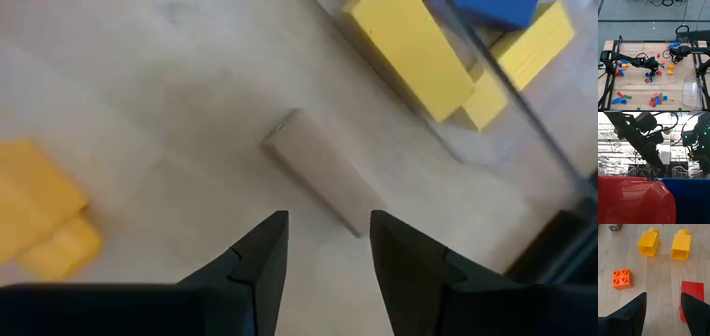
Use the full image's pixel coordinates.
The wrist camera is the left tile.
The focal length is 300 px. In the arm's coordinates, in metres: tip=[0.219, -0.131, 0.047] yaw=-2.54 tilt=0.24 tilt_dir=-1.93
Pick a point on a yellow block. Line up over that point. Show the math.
Yellow block: at (38, 219)
Spot straight below the gripper: (299, 180)
Gap right in the picture ~ -0.110 m
Gap up in the picture ~ -0.003 m
Picture right, in the arm's axes = (cos(yaw), sin(yaw)) = (cos(-2.54), sin(-2.54)) = (-0.824, -0.566)
Picture up, in the arm's axes = (-sin(yaw), cos(yaw)) = (0.566, -0.824)
Move = gap right * picture right + gap up * picture up = -0.110 * (-0.824, -0.566) + (-0.003) * (0.566, -0.824) = (0.089, 0.065) m
New position = tip + move = (0.219, -0.131) + (0.089, 0.065) = (0.308, -0.066) m
Distance to move = sqrt(0.089**2 + 0.065**2) = 0.110 m
Lined up before moving (within 0.02 m)? 0.110 >= 0.02, so no
